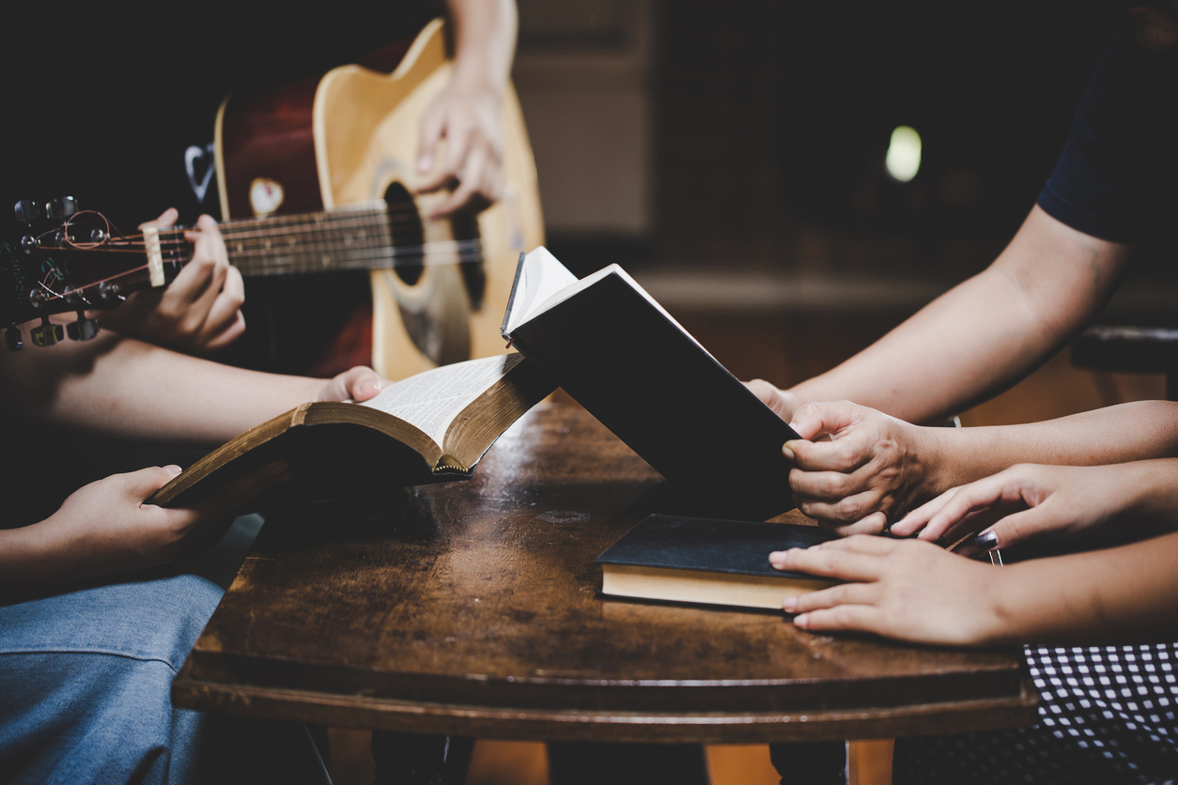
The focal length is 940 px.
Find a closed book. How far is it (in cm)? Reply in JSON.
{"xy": [708, 562], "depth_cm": 56.8}
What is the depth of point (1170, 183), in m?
0.807
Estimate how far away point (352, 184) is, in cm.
129.6
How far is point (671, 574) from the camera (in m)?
0.573
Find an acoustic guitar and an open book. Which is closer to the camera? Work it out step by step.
Acoustic guitar: pixel (377, 203), depth ≈ 133.4 cm
Open book: pixel (374, 435), depth ≈ 60.2 cm
Depths: 60.2 < 133.4
Closer: open book
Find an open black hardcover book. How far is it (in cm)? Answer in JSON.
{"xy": [650, 381], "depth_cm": 61.7}
